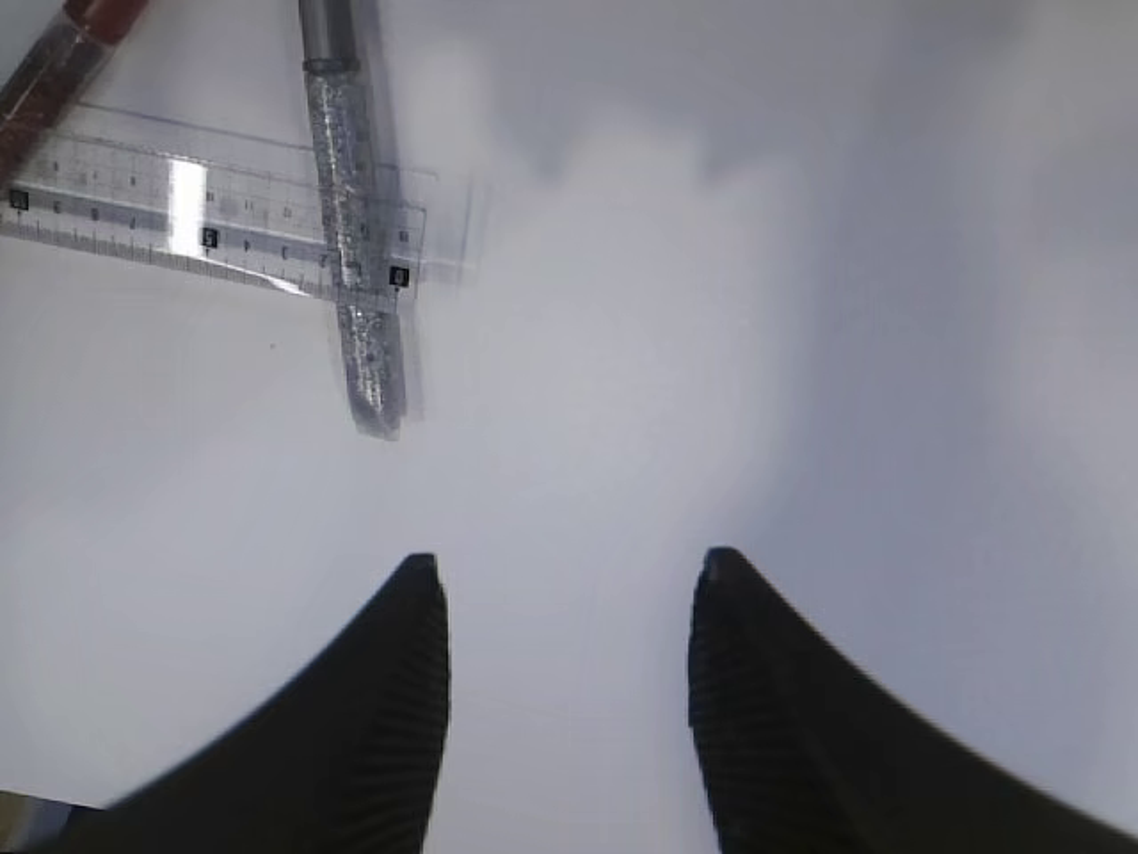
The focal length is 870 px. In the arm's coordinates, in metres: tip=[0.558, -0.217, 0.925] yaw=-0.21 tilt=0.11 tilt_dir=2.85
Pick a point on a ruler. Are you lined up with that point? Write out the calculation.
Ruler: pixel (136, 187)
Going straight down, the gripper lands at: (606, 296)
Gap right in the image ≈ -0.124 m
Gap up in the image ≈ 0.028 m
Image right, in the arm's axes = (cos(yaw), sin(yaw)) = (cos(-0.21), sin(-0.21)) = (0.978, -0.208)
Image up, in the arm's axes = (-sin(yaw), cos(yaw)) = (0.208, 0.978)
Move = gap right × image right + gap up × image up = -0.124 × (0.978, -0.208) + 0.028 × (0.208, 0.978) = (-0.115, 0.053) m
New position = tip + move = (0.558, -0.217) + (-0.115, 0.053) = (0.443, -0.164) m
Length of the move = √((-0.115)² + 0.053²) = 0.127 m
Lined up (within 0.02 m)? 0.127 ≥ 0.02, so no
